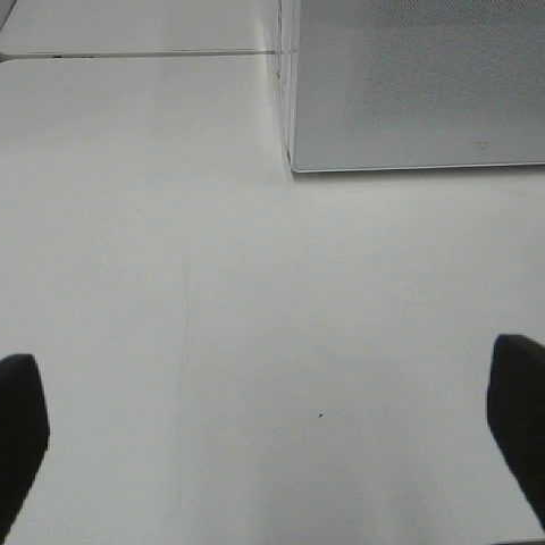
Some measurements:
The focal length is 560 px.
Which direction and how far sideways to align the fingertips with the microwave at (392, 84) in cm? right 10.9
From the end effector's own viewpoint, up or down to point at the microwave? up
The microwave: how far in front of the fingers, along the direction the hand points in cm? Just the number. 39.1
